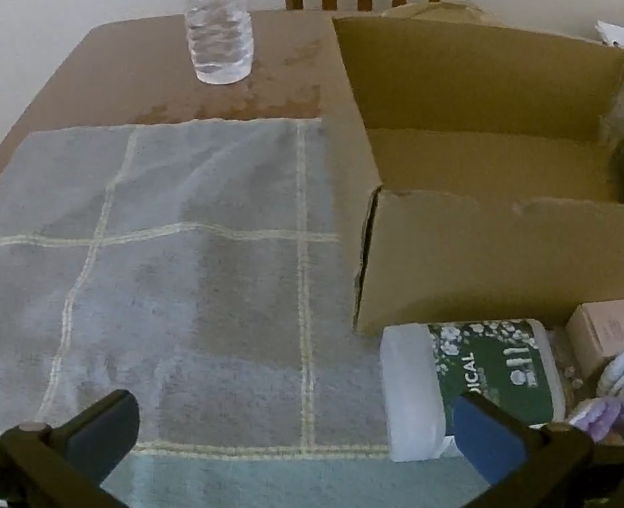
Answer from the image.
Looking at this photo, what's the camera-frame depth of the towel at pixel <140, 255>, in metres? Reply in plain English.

The z-distance from the camera to the towel at pixel <140, 255> is 0.309 m.

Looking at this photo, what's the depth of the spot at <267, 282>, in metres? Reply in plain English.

The z-distance from the camera to the spot at <267, 282> is 0.300 m.

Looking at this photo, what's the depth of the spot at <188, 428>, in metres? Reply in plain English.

The z-distance from the camera to the spot at <188, 428> is 0.232 m.

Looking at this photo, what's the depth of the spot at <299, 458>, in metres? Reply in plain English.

The z-distance from the camera to the spot at <299, 458> is 0.226 m.

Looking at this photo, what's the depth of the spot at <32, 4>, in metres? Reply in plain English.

The z-distance from the camera to the spot at <32, 4> is 0.956 m.

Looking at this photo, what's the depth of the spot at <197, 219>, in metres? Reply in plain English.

The z-distance from the camera to the spot at <197, 219> is 0.330 m.

